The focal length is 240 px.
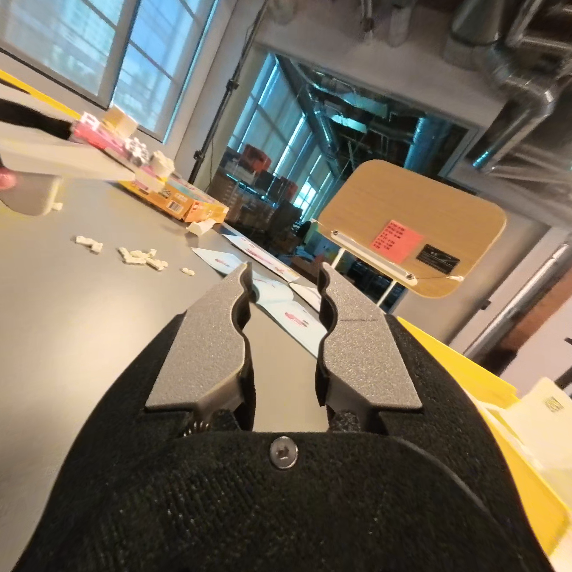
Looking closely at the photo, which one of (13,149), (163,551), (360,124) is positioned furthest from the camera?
(360,124)

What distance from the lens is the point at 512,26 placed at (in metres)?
1.809

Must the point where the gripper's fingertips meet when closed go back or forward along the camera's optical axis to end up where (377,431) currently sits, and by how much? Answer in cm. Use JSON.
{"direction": "back", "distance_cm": 9.1}

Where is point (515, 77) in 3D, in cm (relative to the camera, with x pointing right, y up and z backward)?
(192.6, 174.6, -201.4)

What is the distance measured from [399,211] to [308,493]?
603 mm

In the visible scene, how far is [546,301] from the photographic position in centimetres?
220.4

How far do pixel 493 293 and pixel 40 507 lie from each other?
175.85 inches

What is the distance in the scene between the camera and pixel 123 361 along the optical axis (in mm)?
180

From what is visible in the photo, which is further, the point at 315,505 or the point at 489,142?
the point at 489,142

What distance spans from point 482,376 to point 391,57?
11.137 ft

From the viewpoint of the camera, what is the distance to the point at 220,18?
9.458ft

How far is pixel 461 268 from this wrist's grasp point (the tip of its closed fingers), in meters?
0.475

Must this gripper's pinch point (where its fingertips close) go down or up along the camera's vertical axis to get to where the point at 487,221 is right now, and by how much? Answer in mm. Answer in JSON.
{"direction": "up", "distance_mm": 116}

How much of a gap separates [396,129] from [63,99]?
168.73 inches

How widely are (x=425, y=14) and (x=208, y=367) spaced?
3799 mm

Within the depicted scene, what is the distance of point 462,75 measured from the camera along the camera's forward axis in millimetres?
2306

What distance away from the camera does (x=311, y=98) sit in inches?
164.23

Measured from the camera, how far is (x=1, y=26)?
179.8 cm

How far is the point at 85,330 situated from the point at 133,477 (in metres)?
0.187

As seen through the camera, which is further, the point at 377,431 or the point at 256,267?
the point at 256,267

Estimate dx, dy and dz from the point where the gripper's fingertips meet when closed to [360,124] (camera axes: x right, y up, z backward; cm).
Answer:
(127.9, 277.3, -397.6)

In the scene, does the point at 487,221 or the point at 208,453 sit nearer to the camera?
the point at 208,453

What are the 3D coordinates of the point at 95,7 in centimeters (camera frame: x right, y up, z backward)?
(-168.8, 246.6, -212.6)

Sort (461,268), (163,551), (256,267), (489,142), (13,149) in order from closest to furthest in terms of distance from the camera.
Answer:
(163,551)
(13,149)
(461,268)
(256,267)
(489,142)

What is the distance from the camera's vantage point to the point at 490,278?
3.458 meters

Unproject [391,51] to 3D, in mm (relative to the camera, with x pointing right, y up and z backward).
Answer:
(1098, 2436, -2495)

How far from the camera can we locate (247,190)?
4.235m
